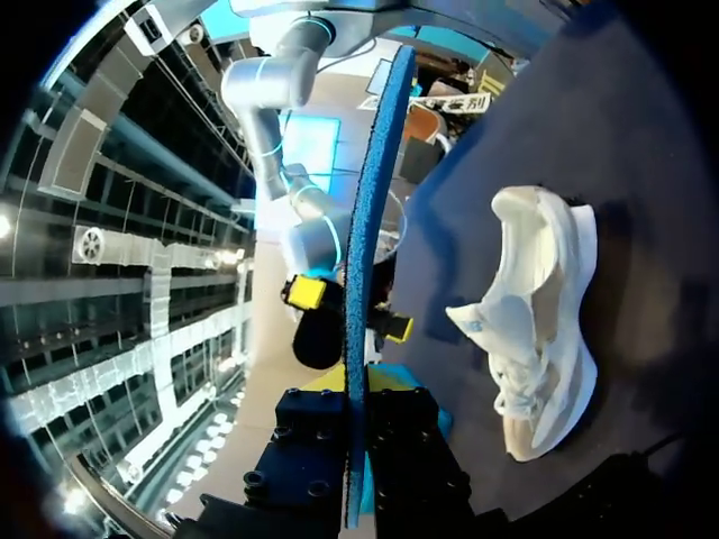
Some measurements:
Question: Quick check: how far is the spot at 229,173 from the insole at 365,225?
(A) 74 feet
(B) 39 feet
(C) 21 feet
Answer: C

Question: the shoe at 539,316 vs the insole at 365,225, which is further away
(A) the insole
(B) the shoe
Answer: B

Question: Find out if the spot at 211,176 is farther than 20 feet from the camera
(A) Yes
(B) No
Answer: B

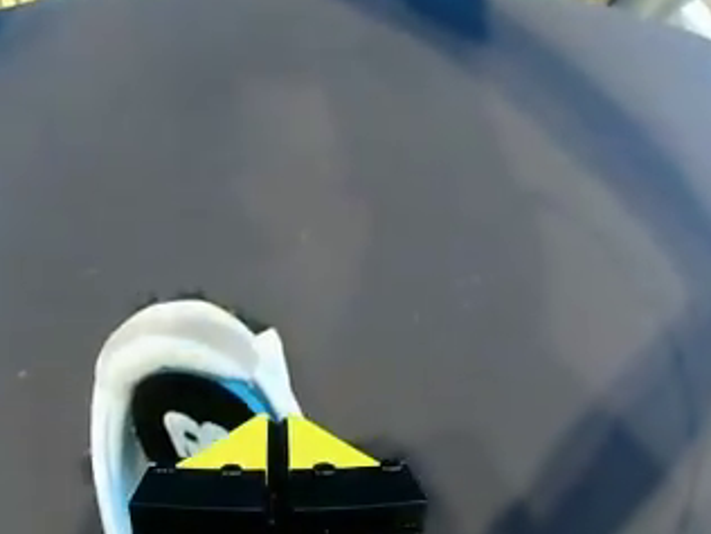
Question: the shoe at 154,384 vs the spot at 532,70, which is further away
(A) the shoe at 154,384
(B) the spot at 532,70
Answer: B

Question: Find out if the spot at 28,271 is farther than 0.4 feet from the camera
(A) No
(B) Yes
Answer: B

